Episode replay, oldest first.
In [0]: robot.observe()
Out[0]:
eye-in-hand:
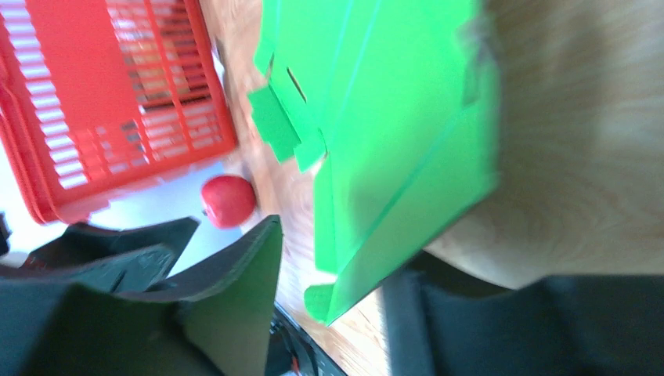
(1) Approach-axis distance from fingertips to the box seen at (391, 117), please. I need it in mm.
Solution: 22
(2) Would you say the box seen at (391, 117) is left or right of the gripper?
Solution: right
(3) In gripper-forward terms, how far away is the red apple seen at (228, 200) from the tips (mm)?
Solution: 192
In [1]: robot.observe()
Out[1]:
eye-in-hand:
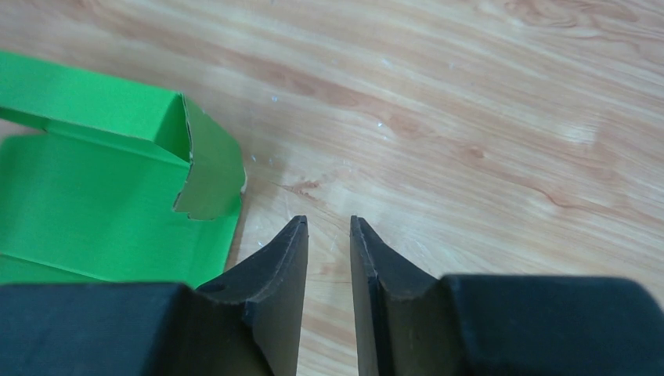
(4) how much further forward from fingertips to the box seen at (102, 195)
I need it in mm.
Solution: 49
